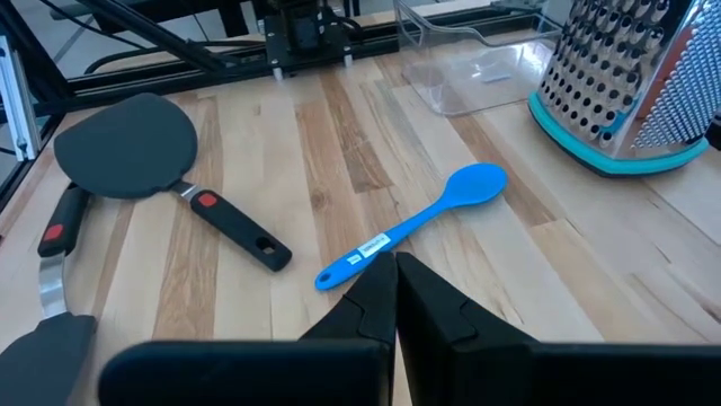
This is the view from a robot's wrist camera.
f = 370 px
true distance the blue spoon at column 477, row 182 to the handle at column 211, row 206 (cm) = 24.3
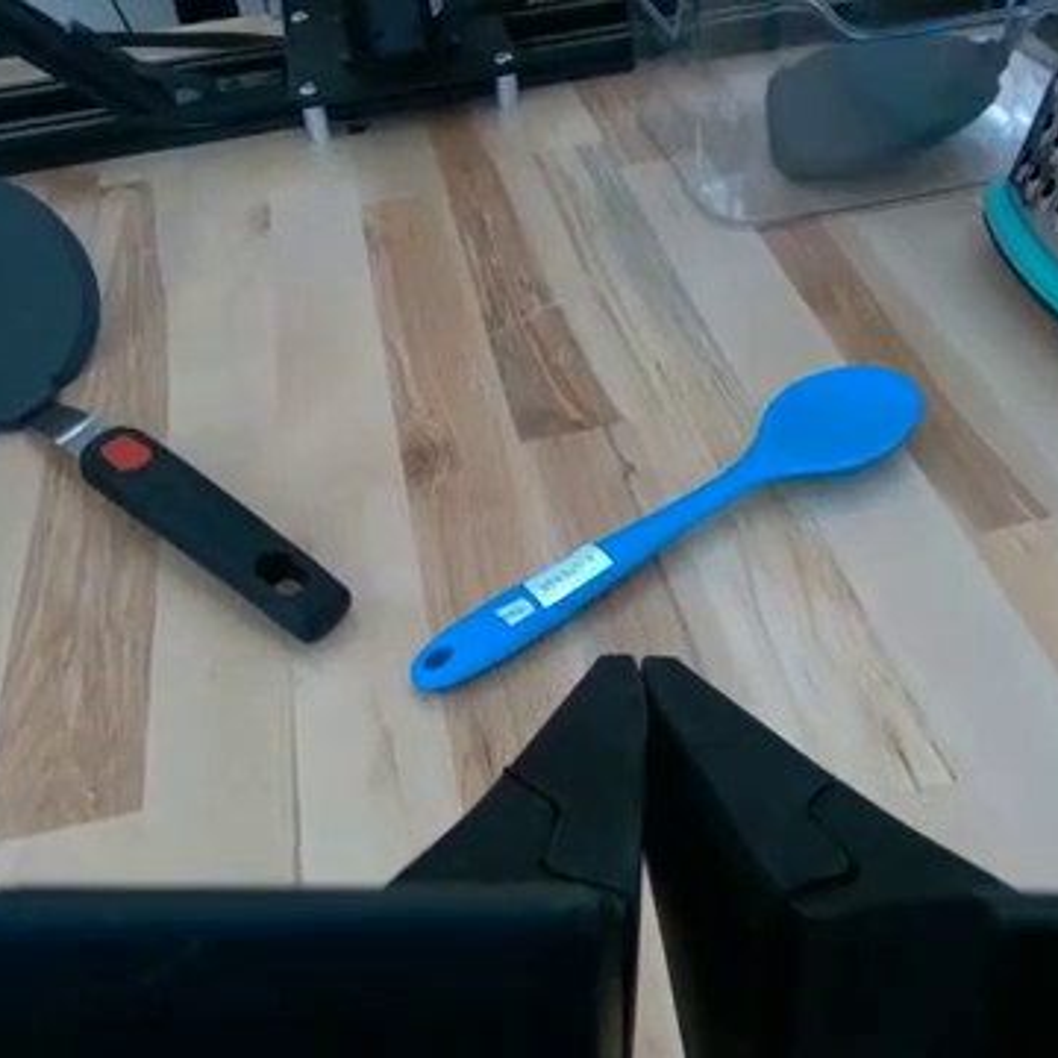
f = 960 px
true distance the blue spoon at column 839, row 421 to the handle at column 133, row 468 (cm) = 24.2
